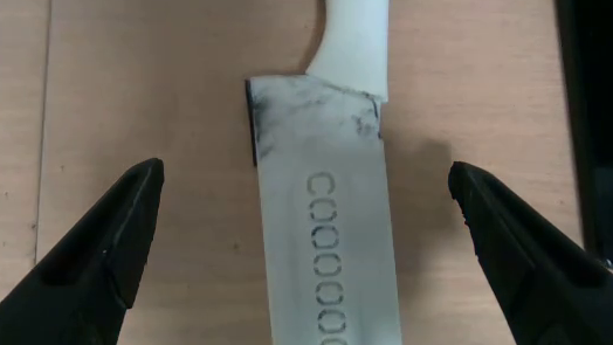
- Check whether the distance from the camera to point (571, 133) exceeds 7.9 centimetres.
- yes
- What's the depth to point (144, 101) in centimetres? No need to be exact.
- about 13 centimetres
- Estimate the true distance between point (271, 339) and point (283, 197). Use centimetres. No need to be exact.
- about 5 centimetres
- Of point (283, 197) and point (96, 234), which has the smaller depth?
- point (96, 234)
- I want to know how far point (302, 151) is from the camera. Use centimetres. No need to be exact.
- about 13 centimetres
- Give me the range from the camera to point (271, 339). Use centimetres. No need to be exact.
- about 12 centimetres
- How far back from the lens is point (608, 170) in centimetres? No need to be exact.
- about 14 centimetres
